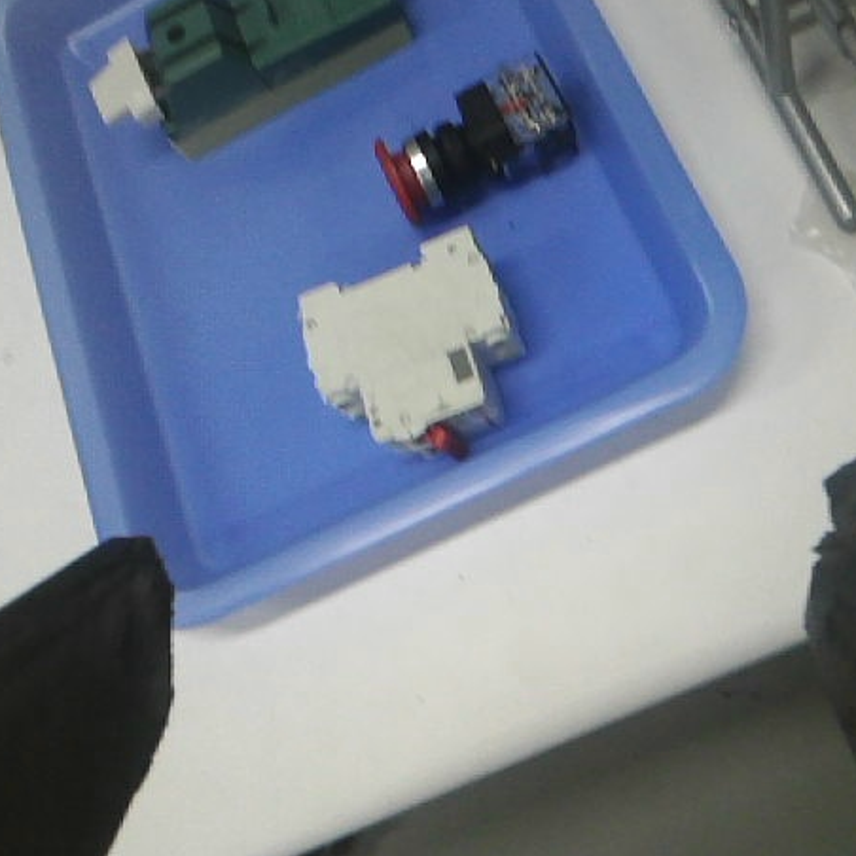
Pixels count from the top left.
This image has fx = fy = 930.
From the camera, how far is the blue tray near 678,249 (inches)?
approx. 13.1 inches
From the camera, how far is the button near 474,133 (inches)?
approx. 14.2 inches
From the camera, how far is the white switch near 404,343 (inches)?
approx. 13.1 inches
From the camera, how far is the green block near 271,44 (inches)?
approx. 15.1 inches
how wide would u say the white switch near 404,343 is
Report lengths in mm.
approx. 75 millimetres
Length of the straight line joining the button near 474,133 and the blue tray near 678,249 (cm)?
approx. 9.2 centimetres
